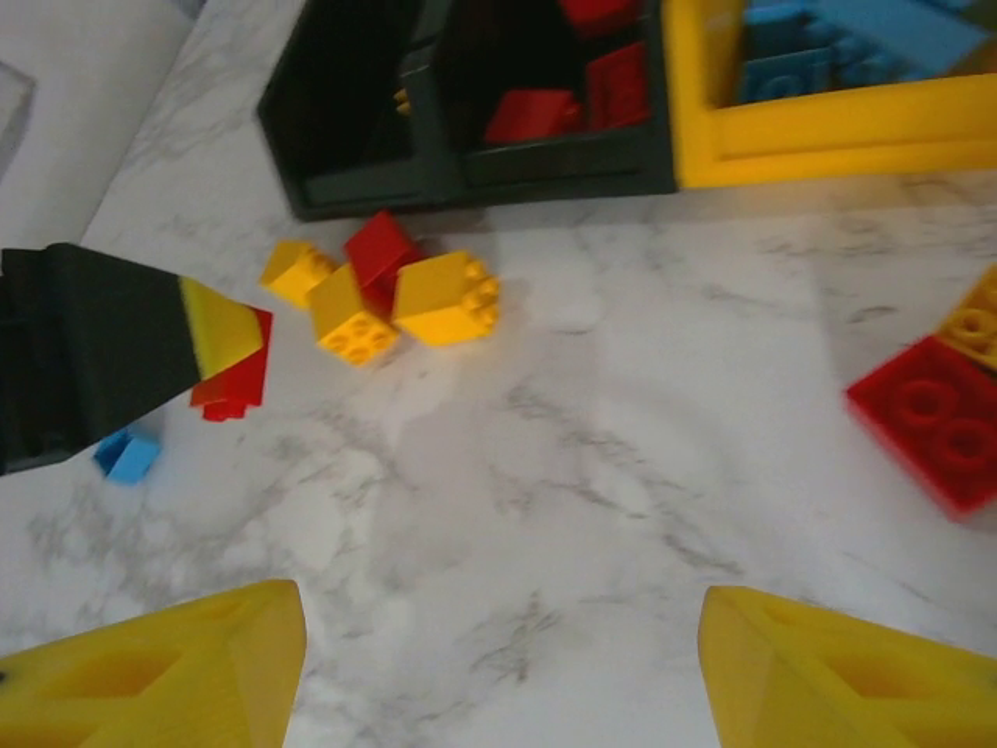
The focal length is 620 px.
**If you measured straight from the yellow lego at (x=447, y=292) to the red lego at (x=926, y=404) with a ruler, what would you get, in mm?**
about 192 millimeters

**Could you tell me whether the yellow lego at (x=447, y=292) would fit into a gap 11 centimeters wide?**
yes

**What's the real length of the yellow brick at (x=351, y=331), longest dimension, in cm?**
about 4.9 centimeters

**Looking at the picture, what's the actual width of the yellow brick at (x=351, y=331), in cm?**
about 3.4 centimeters

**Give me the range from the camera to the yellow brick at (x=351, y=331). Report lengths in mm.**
about 322 millimeters

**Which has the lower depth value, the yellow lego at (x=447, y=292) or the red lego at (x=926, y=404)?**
the red lego

